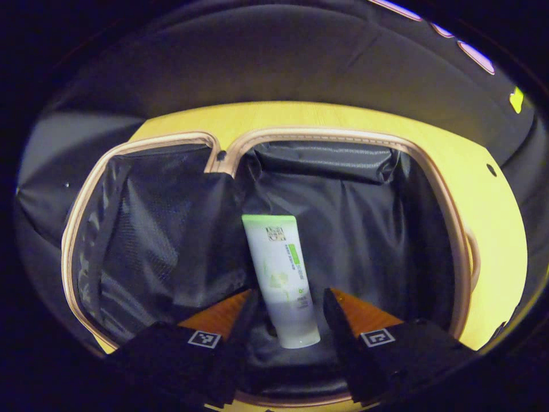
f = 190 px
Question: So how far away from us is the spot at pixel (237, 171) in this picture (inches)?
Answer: 7.1 inches.

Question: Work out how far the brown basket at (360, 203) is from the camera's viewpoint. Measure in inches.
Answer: I can't spot any brown basket.

